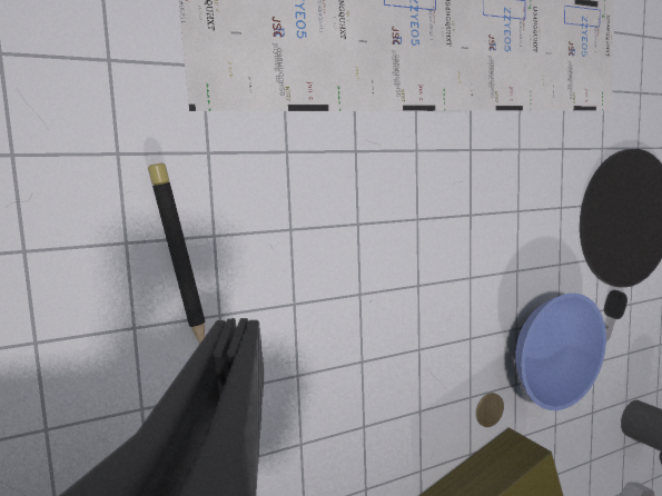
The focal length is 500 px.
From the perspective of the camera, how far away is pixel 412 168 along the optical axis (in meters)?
0.290

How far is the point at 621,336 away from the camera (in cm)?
39.0

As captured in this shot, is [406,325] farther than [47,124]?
Yes

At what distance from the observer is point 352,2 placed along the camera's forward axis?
0.863ft

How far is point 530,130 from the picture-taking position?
327 mm

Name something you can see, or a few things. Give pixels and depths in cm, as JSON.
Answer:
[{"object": "key", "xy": [614, 309], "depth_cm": 37.9}, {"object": "pen", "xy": [177, 248], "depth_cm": 23.1}, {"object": "cylinder", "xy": [655, 427], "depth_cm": 37.8}, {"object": "coin", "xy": [490, 409], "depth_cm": 33.5}, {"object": "box", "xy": [499, 482], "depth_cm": 30.6}, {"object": "coaster", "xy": [626, 218], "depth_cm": 37.2}]

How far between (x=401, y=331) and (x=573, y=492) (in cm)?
21.8

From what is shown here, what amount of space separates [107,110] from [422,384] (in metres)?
0.231

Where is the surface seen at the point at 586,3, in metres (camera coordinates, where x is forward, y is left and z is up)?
(0.336, -0.172, 0.164)

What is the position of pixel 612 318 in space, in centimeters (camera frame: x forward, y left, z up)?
(38.0, -21.4, -5.4)

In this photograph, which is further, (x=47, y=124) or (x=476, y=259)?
(x=476, y=259)

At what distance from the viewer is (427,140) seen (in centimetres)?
29.3

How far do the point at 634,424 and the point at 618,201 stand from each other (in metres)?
0.176

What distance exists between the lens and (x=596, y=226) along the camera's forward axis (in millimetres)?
358

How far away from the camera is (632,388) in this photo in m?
0.404

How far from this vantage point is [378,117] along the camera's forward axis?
0.277 metres

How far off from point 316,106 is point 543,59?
16.6 centimetres
